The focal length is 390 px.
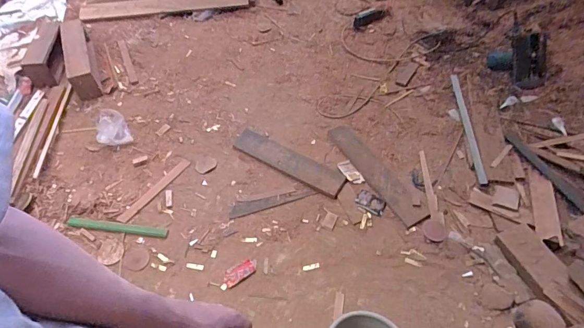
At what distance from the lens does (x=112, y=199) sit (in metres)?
1.61

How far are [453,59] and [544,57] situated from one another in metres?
0.43

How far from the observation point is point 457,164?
1.72 m

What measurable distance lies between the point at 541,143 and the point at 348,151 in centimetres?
86.9

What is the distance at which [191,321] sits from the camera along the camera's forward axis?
46.3cm

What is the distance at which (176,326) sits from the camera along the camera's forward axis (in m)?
0.45

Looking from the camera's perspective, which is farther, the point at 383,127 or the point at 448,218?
the point at 383,127

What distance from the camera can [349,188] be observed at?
1.59 metres

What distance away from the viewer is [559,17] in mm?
2020

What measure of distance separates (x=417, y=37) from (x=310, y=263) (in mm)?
1588

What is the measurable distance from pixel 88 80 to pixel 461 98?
1856 mm

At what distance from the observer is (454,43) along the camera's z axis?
2.25 metres

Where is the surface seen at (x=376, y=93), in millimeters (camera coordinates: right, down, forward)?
(429, -355, 1964)

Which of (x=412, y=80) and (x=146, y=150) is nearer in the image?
(x=146, y=150)

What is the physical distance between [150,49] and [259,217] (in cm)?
138.1

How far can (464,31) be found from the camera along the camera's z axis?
232.7cm

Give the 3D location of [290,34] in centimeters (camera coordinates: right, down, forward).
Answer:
(-0.8, -78.2, 234.2)

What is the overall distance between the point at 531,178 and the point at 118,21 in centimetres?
238.6

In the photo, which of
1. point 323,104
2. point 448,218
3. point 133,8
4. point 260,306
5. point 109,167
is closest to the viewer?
point 260,306

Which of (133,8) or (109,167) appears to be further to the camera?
(133,8)

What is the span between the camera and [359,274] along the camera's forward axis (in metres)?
1.41

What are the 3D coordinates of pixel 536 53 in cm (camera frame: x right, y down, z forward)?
(126.0, -57.1, 200.2)

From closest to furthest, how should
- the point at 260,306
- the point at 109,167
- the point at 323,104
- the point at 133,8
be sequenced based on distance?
the point at 260,306
the point at 109,167
the point at 323,104
the point at 133,8
